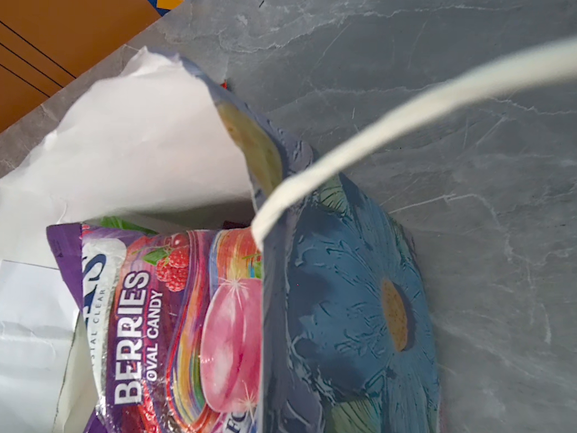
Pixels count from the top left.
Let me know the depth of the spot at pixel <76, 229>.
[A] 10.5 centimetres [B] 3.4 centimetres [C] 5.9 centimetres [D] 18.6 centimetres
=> D
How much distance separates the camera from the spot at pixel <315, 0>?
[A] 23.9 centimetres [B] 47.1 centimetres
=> B
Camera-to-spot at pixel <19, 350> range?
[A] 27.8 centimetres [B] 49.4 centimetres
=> A
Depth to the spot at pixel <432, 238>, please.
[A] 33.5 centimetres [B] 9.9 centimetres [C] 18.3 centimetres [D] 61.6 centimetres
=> A
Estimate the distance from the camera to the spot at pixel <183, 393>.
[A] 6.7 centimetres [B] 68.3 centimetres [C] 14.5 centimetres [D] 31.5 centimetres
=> C
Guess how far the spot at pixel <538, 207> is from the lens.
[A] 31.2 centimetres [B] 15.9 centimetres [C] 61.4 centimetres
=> A
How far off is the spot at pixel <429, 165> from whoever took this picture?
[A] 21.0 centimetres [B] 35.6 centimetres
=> B
